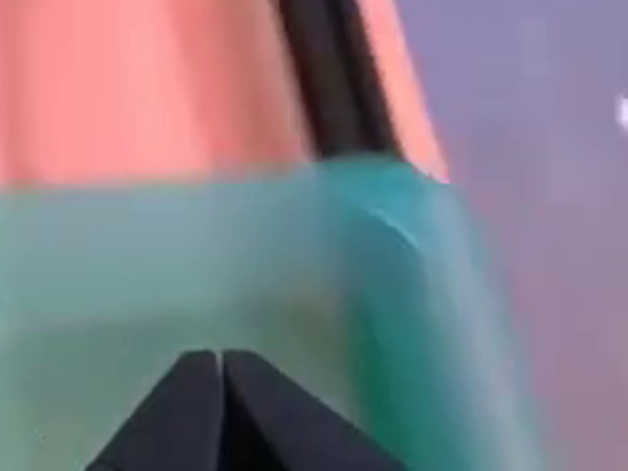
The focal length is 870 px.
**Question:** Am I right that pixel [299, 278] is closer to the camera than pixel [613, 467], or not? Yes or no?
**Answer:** yes

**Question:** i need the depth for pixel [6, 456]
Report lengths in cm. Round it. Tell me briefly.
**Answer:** Somewhere near 21cm.

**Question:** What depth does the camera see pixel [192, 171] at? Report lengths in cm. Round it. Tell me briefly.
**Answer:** Roughly 26cm.

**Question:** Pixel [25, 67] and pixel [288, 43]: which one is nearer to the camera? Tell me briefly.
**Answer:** Pixel [25, 67] sits closer.

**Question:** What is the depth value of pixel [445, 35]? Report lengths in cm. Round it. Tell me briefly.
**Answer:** Roughly 158cm from the viewpoint.

